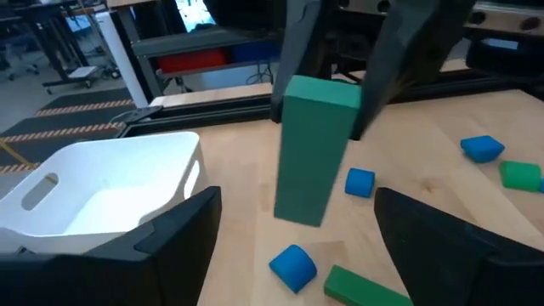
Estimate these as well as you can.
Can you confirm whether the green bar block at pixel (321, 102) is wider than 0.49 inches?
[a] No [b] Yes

[b] Yes

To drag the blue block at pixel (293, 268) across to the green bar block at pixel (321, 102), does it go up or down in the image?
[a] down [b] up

[b] up

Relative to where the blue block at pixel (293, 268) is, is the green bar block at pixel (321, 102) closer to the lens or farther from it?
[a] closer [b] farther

[a] closer

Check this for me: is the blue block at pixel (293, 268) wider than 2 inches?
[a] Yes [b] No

[b] No

